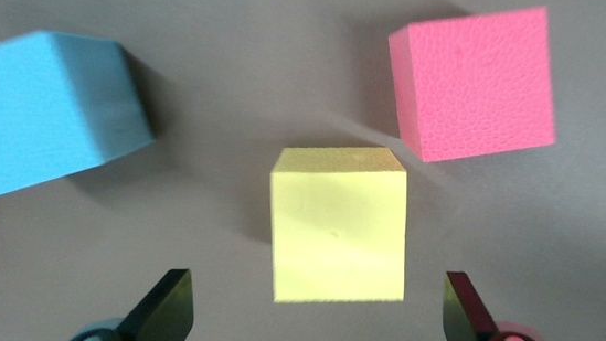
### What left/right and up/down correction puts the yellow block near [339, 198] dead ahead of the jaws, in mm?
I'd say 8 millimeters right and 31 millimeters up.

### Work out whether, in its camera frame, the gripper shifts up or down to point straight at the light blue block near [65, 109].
It's up.

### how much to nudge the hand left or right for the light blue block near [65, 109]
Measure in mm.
Approximately 109 millimeters left.

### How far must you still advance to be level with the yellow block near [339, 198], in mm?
The yellow block near [339, 198] is 30 millimeters ahead.

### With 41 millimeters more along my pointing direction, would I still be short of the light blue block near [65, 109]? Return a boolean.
false

